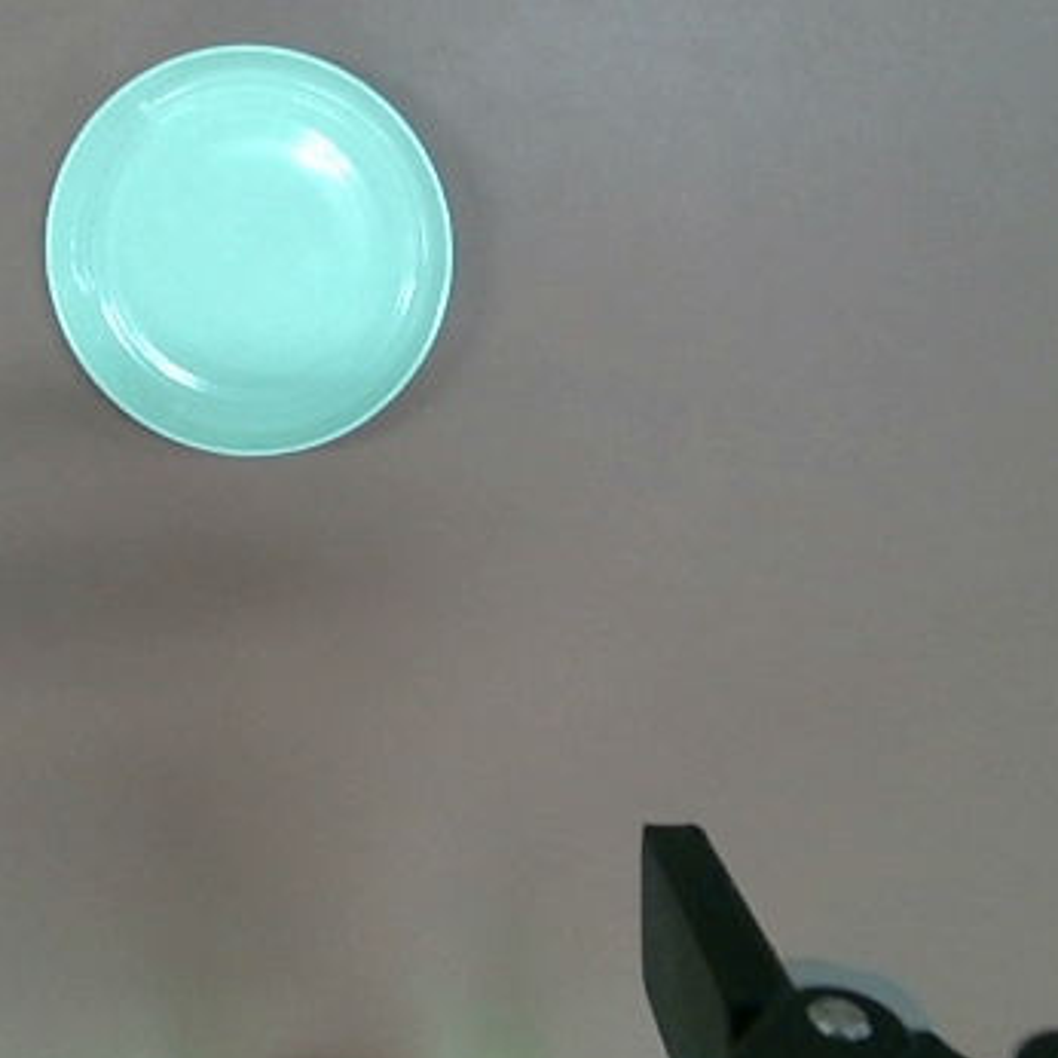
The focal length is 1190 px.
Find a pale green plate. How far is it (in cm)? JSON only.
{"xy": [252, 249], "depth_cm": 59.4}
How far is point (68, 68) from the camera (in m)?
0.583
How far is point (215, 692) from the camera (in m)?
0.645
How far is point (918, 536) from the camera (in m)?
0.616
